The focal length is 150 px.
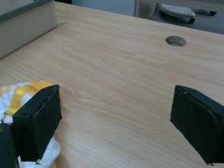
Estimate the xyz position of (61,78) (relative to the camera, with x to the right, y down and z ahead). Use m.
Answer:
(-0.100, -0.012, 0.295)

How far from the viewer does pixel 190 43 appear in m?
0.374

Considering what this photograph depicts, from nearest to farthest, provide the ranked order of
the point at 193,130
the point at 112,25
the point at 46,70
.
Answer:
the point at 193,130 → the point at 46,70 → the point at 112,25

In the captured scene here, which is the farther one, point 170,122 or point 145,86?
point 145,86

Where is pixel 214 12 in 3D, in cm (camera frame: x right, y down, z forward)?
(110.5, -77.7, 170.4)

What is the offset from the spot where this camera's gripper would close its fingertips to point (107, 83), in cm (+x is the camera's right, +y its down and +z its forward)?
(-1.1, -0.7, 17.2)

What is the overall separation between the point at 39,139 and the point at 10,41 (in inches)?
14.34

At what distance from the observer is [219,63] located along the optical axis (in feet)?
1.053

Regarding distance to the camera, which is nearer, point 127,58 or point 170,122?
point 170,122

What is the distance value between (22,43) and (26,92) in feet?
0.783

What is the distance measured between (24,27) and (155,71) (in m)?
0.322

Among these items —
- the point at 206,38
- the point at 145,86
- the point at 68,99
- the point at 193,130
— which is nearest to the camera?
the point at 193,130

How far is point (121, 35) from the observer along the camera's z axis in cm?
40.8

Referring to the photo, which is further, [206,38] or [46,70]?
[206,38]

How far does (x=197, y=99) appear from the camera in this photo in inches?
3.11

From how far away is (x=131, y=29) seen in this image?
427 mm

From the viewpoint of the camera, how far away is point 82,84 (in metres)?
0.284

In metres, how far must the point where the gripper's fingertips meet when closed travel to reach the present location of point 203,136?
0.059

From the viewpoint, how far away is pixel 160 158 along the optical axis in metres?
0.194

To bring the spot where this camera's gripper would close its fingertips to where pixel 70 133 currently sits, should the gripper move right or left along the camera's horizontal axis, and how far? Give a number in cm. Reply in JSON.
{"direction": "left", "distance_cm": 6.2}

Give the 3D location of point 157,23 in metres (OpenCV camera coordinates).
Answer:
(0.132, -0.176, 0.449)

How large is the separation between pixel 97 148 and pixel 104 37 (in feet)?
0.951

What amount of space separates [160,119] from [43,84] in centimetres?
18.4

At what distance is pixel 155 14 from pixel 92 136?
1.869 metres

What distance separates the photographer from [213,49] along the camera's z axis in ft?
1.172

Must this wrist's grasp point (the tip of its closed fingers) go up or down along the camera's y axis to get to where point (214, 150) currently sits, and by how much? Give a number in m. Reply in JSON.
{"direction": "down", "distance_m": 0.023}

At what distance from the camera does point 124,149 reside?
202mm
